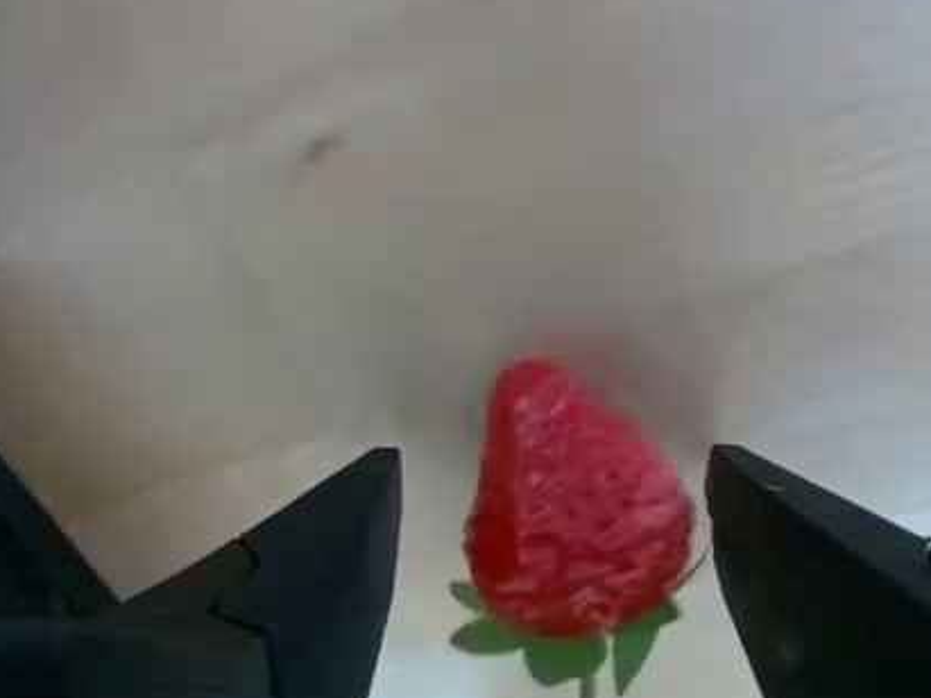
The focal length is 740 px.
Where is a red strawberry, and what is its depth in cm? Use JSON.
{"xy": [578, 526], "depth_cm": 8.8}
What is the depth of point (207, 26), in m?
0.086
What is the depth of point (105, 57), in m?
0.087
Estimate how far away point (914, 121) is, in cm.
9.0
